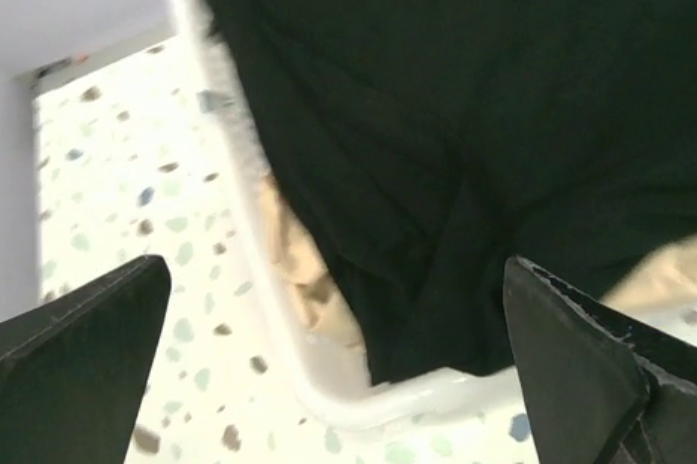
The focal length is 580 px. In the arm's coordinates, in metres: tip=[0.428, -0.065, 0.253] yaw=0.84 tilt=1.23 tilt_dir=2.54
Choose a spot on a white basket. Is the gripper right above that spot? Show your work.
White basket: at (329, 375)
Spot straight below the gripper: (438, 322)
Gap right in the picture: about -0.059 m
Gap up in the picture: about -0.022 m
Picture right, in the arm's axes = (cos(yaw), sin(yaw)) = (cos(0.84), sin(0.84)) = (0.667, 0.745)
Picture up, in the arm's axes = (-sin(yaw), cos(yaw)) = (-0.745, 0.667)
Move = gap right * picture right + gap up * picture up = -0.059 * (0.667, 0.745) + (-0.022) * (-0.745, 0.667) = (-0.023, -0.059) m
Goal = tip + move = (0.428, -0.065) + (-0.023, -0.059) = (0.405, -0.124) m
Length of the move = sqrt((-0.023)^2 + (-0.059)^2) = 0.063 m
Lined up (within 0.02 m)? 0.063 >= 0.02, so no
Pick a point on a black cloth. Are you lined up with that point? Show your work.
Black cloth: at (511, 41)
Spot straight below the gripper: (438, 322)
Gap right in the picture: about 0.045 m
Gap up in the picture: about 0.119 m
Picture right, in the arm's axes = (cos(yaw), sin(yaw)) = (cos(0.84), sin(0.84)) = (0.667, 0.745)
Picture up, in the arm's axes = (-sin(yaw), cos(yaw)) = (-0.745, 0.667)
Move = gap right * picture right + gap up * picture up = 0.045 * (0.667, 0.745) + 0.119 * (-0.745, 0.667) = (-0.059, 0.113) m
Goal = tip + move = (0.428, -0.065) + (-0.059, 0.113) = (0.369, 0.048) m
Length of the move = sqrt((-0.059)^2 + 0.113^2) = 0.127 m
Lined up (within 0.02 m)? 0.127 >= 0.02, so no
